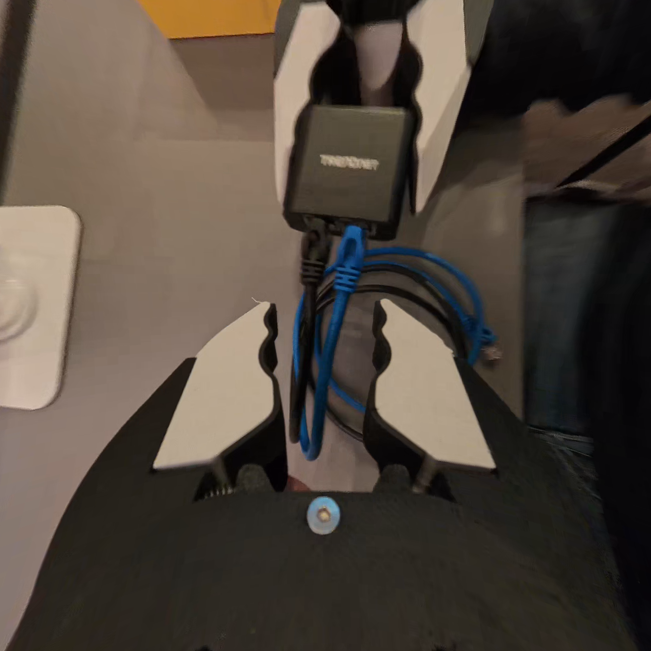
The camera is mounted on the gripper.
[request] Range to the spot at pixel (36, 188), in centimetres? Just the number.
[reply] 32.2
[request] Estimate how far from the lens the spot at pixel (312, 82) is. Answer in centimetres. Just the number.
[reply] 13.6
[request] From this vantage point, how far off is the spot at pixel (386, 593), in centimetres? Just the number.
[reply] 4.0
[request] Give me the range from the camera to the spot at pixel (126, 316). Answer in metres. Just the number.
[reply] 0.289
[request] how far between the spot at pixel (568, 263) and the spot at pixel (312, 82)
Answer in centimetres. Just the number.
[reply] 26.1
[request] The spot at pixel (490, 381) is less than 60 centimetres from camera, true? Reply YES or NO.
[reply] YES
